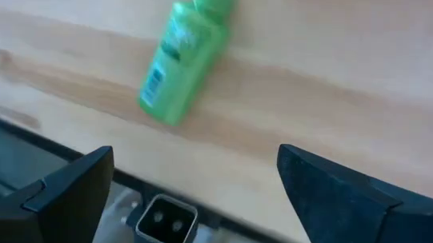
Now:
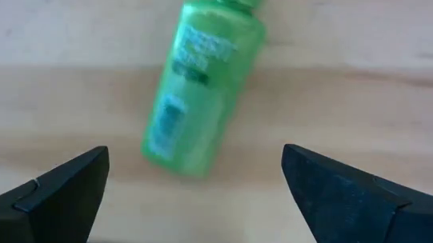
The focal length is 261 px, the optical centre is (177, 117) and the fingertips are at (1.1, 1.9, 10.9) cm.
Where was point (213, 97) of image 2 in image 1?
[185, 71]
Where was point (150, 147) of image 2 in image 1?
[141, 96]
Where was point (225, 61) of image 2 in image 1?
[194, 47]
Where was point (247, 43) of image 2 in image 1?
[213, 39]
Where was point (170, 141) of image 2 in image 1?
[154, 95]
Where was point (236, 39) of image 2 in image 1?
[204, 34]
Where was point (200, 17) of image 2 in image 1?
[181, 15]
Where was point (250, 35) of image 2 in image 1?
[217, 34]
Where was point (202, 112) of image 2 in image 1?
[175, 80]
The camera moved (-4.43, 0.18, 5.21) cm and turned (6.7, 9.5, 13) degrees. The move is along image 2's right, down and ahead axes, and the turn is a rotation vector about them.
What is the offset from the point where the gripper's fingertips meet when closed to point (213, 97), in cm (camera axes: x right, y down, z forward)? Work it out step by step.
Match in image 1: (185, 71)
Lens distortion: small
With the camera's turn undone = (185, 71) rotated by (-6.7, -9.5, -13) degrees = (135, 106)
Shift in x = 135 - 213 = -78 px
Pixels from centre = 135 - 177 = -42 px
Depth = (focal length * move right - pixels from centre * move ahead) / shift = (261 * (-4.43) - (-42) * 5.21) / (-78) = (-1156.23 - (-218.82)) / (-78) = -937.41 / (-78) = 12.0 cm
Right of the camera = (x - centre x) * depth / focal length = (213 - 177) * 12.0 / 261 = 1.7 cm
Down from the camera = (y - centre y) * depth / focal length = (97 - 117) * 12.0 / 261 = -0.9 cm
From the fingertips = (right, down, depth) - fingertips = (1.7, -0.9, 12.0) - (1.1, 1.9, 10.9) = (0.6, -2.8, 1.1) cm
Between the fingers? no
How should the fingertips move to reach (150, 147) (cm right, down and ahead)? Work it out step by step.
Match in image 1: (141, 96)
Lens distortion: small
With the camera's turn undone = (141, 96) rotated by (-6.7, -9.5, -13) degrees = (95, 140)
Shift in x = 95 - 150 = -55 px
Pixels from centre = 95 - 177 = -82 px
Depth = (focal length * move right - pixels from centre * move ahead) / shift = (261 * (-4.43) - (-82) * 5.21) / (-55) = (-1156.23 - (-427.22)) / (-55) = -729.01 / (-55) = 13.3 cm
Right of the camera = (x - centre x) * depth / focal length = (150 - 177) * 13.3 / 261 = -1.4 cm
Down from the camera = (y - centre y) * depth / focal length = (147 - 117) * 13.3 / 261 = 1.5 cm
From the fingertips = (right, down, depth) - fingertips = (-1.4, 1.5, 13.3) - (1.1, 1.9, 10.9) = (-2.5, -0.4, 2.4) cm
Between the fingers? no
